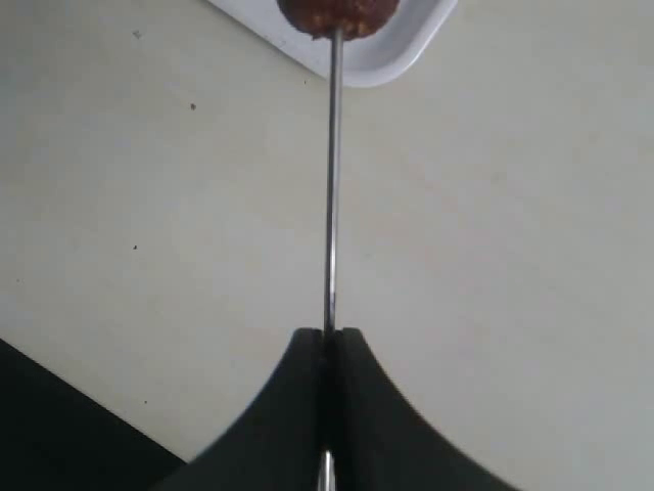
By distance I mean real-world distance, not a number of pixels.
- How far from the spot at (506, 84) is the spot at (451, 54)?
- 2.8 cm
- Please report the distance between the lens and the spot at (451, 54).
- 23.0 cm
- Where along the depth axis is the spot at (613, 72), counting from the camera?
- 21.8 cm
- If I'm looking through this camera, how far away is the spot at (506, 84)?
- 22.7 cm
- Is the spot at (623, 258) in excess of 10 cm from the lens? (yes/no)
- yes
- Compute the depth of the spot at (624, 54) in camera coordinates.
- 21.7 cm
- Please determine how far apart the spot at (613, 72) and the spot at (442, 428) are.
- 17.9 cm
